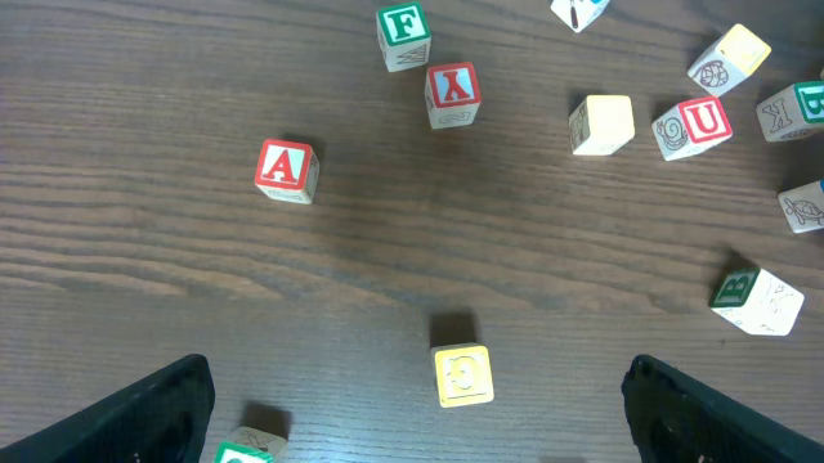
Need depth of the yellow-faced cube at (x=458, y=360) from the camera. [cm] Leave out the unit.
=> 23.2
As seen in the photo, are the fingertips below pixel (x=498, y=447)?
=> no
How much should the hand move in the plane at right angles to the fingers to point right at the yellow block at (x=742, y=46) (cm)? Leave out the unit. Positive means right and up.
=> [+22.3, +6.1]
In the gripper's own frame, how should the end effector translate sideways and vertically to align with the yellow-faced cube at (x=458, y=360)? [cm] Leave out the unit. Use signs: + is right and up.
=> [+2.5, -9.4]
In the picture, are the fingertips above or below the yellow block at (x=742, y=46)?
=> below
